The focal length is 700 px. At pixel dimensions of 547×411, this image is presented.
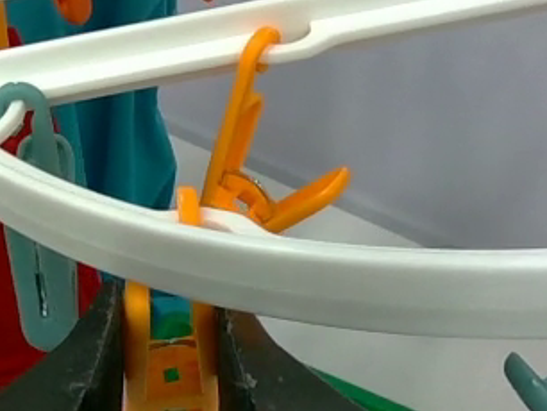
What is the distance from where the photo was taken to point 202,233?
0.109 metres

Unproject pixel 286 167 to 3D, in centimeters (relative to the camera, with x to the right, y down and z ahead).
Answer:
(1.3, -4.4, 80.7)

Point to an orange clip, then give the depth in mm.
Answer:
[168,392], 135 mm

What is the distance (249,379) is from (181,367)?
1.68 inches

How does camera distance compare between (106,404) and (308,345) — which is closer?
(106,404)

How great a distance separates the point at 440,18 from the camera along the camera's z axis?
15.7 cm

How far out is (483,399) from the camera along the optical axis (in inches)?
24.53

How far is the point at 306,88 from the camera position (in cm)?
73.0

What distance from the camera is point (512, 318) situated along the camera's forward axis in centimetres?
10.4

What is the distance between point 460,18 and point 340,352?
513 mm

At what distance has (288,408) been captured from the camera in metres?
0.085

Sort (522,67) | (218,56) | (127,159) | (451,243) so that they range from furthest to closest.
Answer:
(451,243)
(522,67)
(127,159)
(218,56)

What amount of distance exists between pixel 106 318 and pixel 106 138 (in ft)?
1.343

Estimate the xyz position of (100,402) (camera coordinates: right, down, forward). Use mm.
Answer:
(-26, 29, 101)

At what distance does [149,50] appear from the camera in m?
0.152

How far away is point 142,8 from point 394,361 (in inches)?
14.92

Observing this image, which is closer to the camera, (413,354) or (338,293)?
(338,293)

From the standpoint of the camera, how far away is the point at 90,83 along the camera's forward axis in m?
0.150
